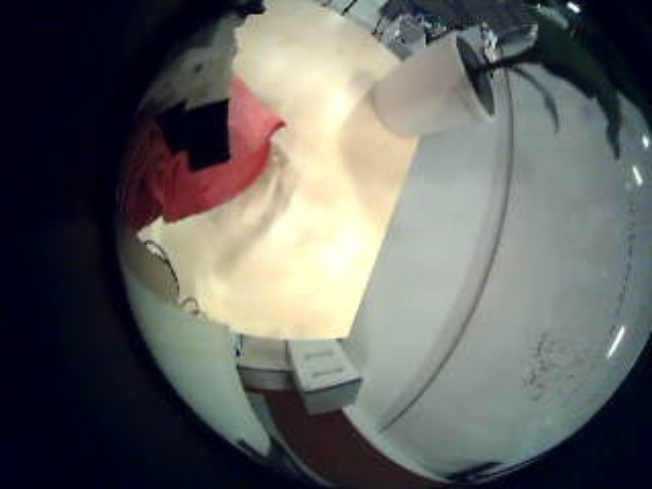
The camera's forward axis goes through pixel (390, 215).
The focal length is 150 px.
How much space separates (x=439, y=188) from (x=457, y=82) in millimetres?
675

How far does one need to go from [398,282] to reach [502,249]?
1.807 feet

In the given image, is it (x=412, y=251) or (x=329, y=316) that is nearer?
(x=329, y=316)

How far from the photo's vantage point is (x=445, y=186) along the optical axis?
0.789m

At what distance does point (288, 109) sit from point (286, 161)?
0.312 ft

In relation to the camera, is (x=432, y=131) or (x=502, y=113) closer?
(x=432, y=131)

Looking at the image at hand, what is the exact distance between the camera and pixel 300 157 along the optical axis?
0.227 metres

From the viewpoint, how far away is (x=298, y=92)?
196 mm

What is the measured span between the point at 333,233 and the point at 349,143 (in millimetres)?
179

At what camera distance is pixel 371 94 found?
0.932 feet

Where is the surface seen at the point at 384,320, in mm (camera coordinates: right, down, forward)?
(-40, 622, 789)

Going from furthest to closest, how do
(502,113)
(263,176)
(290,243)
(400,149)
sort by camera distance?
(502,113), (400,149), (290,243), (263,176)

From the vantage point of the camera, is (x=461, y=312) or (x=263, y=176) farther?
(x=461, y=312)

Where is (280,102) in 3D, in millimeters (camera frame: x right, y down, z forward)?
(-187, -190, 182)

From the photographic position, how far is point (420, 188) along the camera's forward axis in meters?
0.893

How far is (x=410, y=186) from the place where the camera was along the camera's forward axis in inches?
37.31

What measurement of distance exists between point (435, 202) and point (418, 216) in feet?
0.395

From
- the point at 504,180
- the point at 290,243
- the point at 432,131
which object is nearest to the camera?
the point at 290,243

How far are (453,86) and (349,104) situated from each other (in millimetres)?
200

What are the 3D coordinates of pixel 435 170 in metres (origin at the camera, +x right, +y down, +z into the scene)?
(0.260, -0.266, 0.862)

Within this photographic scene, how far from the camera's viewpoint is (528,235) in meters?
0.457

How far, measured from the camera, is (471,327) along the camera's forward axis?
492 mm

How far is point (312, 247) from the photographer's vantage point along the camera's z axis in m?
0.263
